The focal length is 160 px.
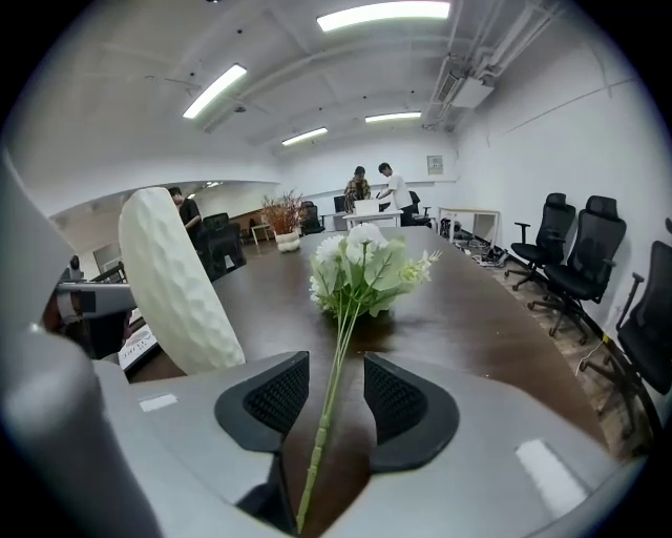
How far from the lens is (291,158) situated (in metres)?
4.45

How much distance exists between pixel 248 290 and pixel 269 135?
16.593 ft

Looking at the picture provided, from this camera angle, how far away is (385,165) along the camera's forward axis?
242.4cm

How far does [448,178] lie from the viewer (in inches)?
139.97

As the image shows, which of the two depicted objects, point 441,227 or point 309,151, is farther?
point 309,151

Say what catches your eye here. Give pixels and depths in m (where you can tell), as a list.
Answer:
- stem (328, 395): 0.127 m
- vase (171, 281)

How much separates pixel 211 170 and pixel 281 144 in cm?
233.2

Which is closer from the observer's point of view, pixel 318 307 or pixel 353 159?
pixel 318 307

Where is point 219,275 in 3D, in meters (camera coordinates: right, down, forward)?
(-1.431, 0.038, 1.688)

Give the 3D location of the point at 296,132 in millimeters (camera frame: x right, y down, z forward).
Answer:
(-1097, -3827, 3439)

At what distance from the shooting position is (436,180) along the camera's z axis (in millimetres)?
3692

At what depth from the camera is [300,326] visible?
0.762ft

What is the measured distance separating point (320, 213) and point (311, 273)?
5.12 metres

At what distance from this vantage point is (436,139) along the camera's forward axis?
3.18 metres

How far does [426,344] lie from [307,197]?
5570mm

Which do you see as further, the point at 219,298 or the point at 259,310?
the point at 219,298

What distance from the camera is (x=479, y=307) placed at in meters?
0.19

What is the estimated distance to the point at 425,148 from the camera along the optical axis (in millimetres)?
3396
